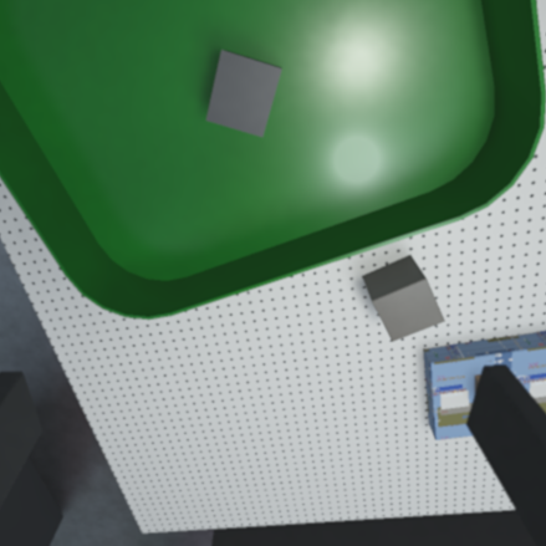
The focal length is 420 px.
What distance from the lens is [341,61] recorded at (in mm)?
279

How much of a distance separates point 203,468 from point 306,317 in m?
0.223

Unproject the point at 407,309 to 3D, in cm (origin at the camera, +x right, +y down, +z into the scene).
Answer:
(9.9, 2.7, 31.9)

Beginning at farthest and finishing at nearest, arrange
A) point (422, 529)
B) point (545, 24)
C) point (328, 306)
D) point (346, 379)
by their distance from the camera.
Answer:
point (422, 529)
point (346, 379)
point (328, 306)
point (545, 24)

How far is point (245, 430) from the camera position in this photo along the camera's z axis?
1.433ft

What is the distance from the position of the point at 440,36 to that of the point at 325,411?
32.7cm

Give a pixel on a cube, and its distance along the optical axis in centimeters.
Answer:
(403, 297), 31.5 centimeters

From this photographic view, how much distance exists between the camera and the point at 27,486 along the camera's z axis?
156.7 cm

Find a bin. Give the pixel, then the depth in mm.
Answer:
(133, 67), 280 mm

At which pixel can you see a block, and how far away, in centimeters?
(243, 92), 25.4 centimeters

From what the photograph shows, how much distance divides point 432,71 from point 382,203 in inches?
3.62

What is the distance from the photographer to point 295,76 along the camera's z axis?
0.283 meters

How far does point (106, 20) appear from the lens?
0.878 feet

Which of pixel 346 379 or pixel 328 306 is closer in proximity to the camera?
pixel 328 306

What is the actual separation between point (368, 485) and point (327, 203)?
1.069 ft

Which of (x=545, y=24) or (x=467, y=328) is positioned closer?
(x=545, y=24)

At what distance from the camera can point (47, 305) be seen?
371 mm

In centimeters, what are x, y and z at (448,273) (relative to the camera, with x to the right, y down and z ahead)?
(14.2, 0.0, 35.2)

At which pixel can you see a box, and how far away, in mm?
[536,362], 365 mm

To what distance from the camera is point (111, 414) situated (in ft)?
1.410

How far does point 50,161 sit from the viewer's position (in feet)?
1.013
